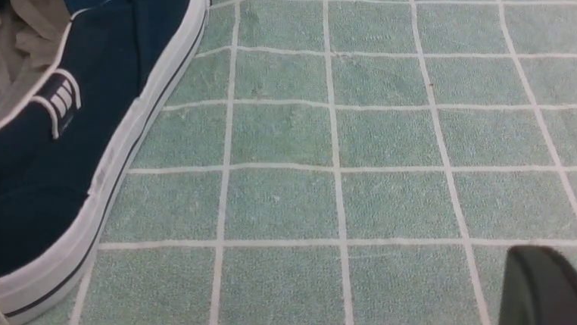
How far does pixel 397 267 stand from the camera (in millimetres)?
278

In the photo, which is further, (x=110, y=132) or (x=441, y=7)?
(x=441, y=7)

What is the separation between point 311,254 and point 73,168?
0.099 meters

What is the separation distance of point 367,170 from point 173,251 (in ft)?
0.313

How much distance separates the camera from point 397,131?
1.092ft

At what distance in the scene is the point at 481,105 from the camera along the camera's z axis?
0.347 meters

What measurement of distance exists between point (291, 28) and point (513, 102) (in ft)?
0.423

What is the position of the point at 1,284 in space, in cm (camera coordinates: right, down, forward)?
(-10.0, 4.2, 24.3)

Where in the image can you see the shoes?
(16, 104)

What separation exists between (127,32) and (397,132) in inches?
5.34

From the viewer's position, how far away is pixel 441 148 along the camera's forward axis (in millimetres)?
326

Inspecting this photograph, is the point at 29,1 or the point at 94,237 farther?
the point at 29,1

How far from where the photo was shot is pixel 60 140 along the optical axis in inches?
9.92

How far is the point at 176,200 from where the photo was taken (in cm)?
30.0

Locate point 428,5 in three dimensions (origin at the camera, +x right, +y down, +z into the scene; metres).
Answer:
(0.084, -0.094, 0.409)

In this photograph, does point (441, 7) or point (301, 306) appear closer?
point (301, 306)

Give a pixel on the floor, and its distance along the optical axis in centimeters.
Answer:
(401, 118), 34.0 centimeters

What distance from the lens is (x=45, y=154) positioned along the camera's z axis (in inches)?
9.59

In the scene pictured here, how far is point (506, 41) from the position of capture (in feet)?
1.265
